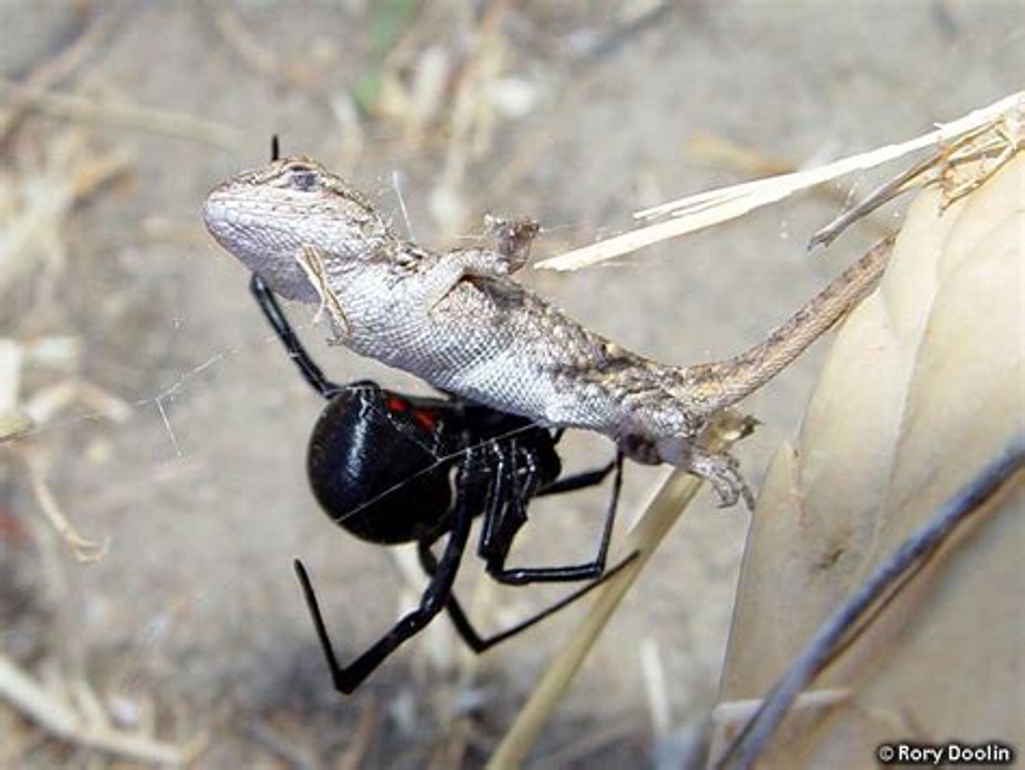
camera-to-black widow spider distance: 11.2 centimeters.
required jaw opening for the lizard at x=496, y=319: 0.9 centimeters.
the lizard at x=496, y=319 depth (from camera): 10.0 centimeters.
